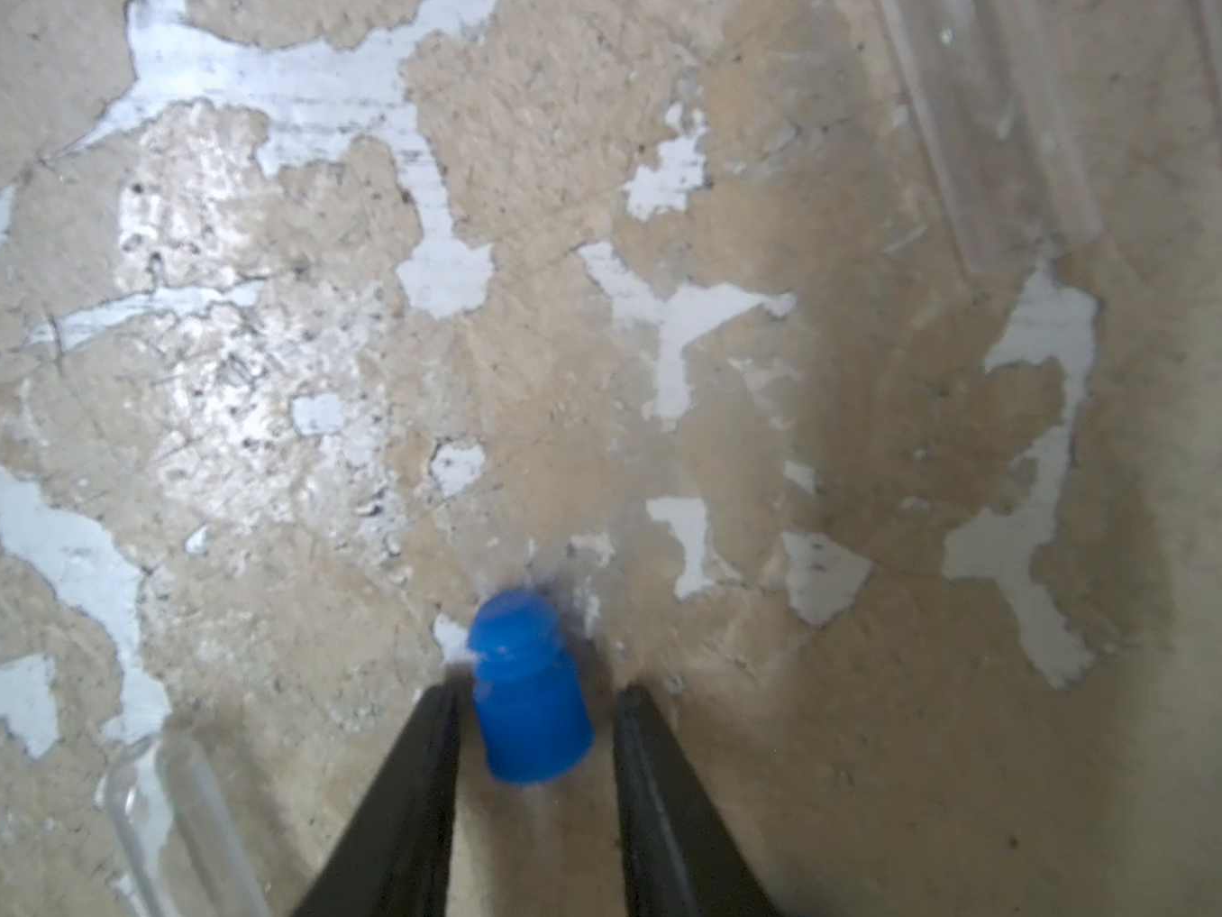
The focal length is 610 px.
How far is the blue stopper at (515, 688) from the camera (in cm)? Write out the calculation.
True size ≈ 1.5 cm
Edge pixels: (474, 698), (578, 675)
Apparent size = sqrt((578 - 474)^2 + (698 - 675)^2) = 107 px
Distance from the camera = focal length * true size / apparent size = 610 * 1.5 / 107 = 8.6 cm
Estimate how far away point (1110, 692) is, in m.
0.10
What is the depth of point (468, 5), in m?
0.09
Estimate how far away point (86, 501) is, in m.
0.09
